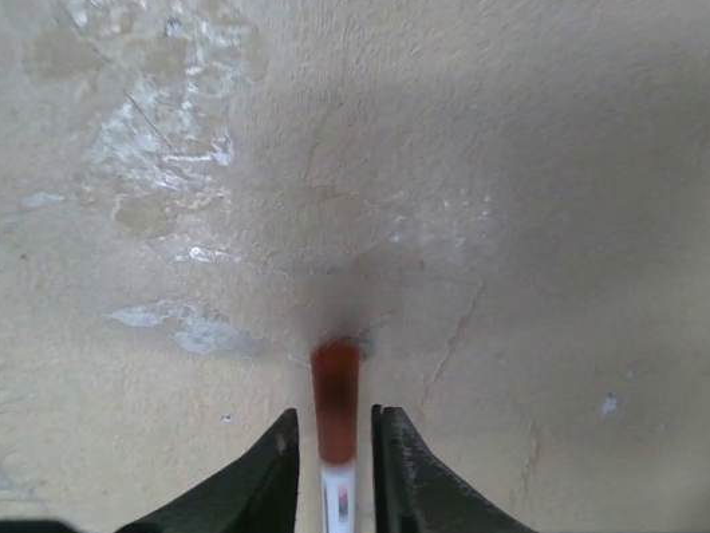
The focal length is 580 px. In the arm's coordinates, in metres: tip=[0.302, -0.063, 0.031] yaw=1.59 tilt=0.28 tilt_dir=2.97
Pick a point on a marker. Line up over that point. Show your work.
Marker: pixel (335, 356)
Going straight down, the gripper lands at: (347, 381)
Gap right in the image ≈ -0.004 m
Gap up in the image ≈ 0.007 m
Image right, in the arm's axes = (cos(yaw), sin(yaw)) = (cos(1.59), sin(1.59)) = (-0.019, 1.000)
Image up, in the arm's axes = (-sin(yaw), cos(yaw)) = (-1.000, -0.019)
Move = gap right * image right + gap up * image up = -0.004 * (-0.019, 1.000) + 0.007 * (-1.000, -0.019) = (-0.007, -0.004) m
Goal = tip + move = (0.302, -0.063) + (-0.007, -0.004) = (0.295, -0.067) m
Distance to move = sqrt((-0.007)^2 + (-0.004)^2) = 0.008 m
Lined up already (within 0.02 m)? 0.008 < 0.02, so yes
